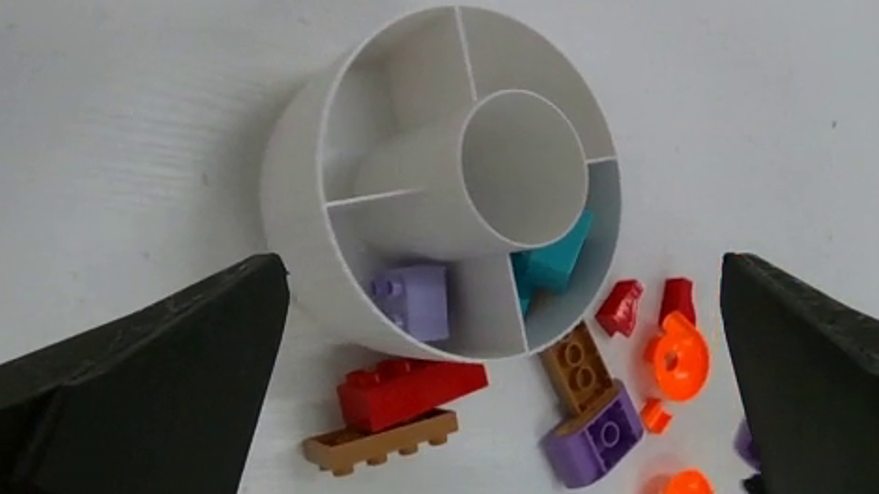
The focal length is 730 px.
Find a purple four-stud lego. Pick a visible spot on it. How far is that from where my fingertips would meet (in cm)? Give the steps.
Where the fingertips would meet: at (498, 269), depth: about 14.9 cm
Purple four-stud lego: at (586, 446), depth: about 40.3 cm
Forward = object depth - fingertip depth = 40.3 - 14.9 = 25.4 cm
Right of the fingertips: about 3.9 cm
Down from the fingertips: about 12.5 cm
Distance = sqrt(forward^2 + right^2 + down^2) = sqrt(25.4^2 + 3.9^2 + 12.5^2) = 28.6 cm
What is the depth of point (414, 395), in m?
0.334
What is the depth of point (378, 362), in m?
0.358
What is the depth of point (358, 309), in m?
0.269
